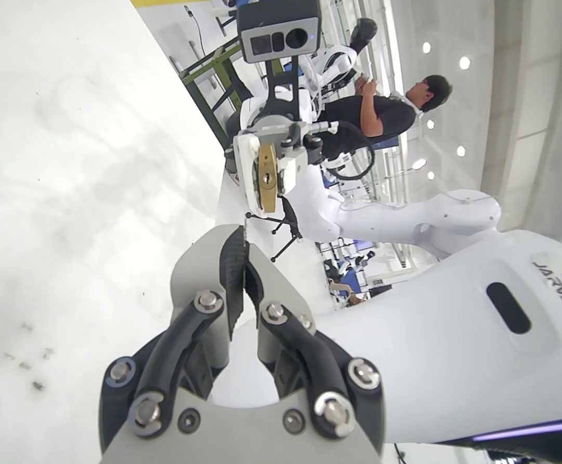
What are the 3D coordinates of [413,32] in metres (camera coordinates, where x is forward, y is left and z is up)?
(4.675, -2.376, 3.561)

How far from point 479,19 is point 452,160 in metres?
2.607

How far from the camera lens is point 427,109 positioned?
1.958 m

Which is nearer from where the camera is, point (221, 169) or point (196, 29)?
point (221, 169)

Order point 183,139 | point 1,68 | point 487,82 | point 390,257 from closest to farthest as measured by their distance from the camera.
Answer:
point 1,68
point 183,139
point 487,82
point 390,257

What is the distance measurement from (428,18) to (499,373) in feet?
19.567

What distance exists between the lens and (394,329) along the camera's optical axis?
0.373 metres

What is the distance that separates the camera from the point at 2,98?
18.6 centimetres

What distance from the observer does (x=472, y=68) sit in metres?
4.254

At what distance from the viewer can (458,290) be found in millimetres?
360

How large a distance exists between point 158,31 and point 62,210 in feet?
8.137

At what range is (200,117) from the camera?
0.612 m

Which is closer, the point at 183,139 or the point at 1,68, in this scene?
the point at 1,68

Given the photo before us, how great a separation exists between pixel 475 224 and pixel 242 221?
2.045 metres

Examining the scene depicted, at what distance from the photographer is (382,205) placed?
1.867 ft

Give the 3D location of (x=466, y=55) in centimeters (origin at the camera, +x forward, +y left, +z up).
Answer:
(420.3, -297.5, 282.1)

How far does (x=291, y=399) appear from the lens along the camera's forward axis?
61mm

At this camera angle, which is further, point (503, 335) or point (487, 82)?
point (487, 82)

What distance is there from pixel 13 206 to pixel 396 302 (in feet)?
1.589

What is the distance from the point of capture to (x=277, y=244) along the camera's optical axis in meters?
3.337

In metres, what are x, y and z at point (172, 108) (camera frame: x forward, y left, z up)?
(0.492, 0.219, 0.253)

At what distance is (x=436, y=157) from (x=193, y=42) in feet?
17.735

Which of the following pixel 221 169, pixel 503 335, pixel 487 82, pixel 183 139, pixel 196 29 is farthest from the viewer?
pixel 487 82
